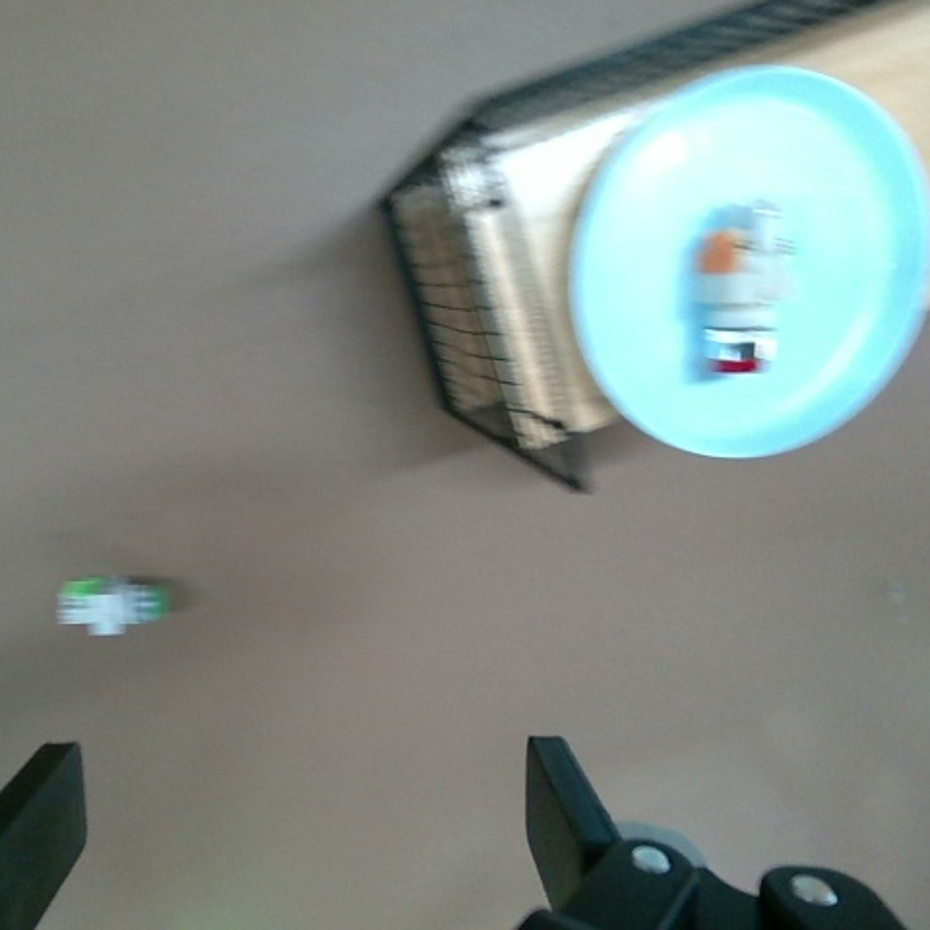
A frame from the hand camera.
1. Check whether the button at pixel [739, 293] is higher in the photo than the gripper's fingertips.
Yes.
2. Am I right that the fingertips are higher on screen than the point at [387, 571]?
No.
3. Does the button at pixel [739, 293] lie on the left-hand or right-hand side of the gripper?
Measured against the claw, the button at pixel [739, 293] lies right.
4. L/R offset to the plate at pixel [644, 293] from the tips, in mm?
Seen from the wrist camera, the plate at pixel [644, 293] is offset from the fingertips by 153 mm to the right.
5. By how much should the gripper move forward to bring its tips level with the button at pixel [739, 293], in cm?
The fingertips would draw even with the button at pixel [739, 293] after a forward move of 19.7 cm.
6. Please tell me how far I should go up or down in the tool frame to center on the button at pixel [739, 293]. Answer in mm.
The gripper's vertical error to the button at pixel [739, 293], expressed in its own frame, is 130 mm up.
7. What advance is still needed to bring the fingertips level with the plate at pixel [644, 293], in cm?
Ignoring sideways offset, the plate at pixel [644, 293] is ahead of the fingertips along the approach axis by 22.1 cm.
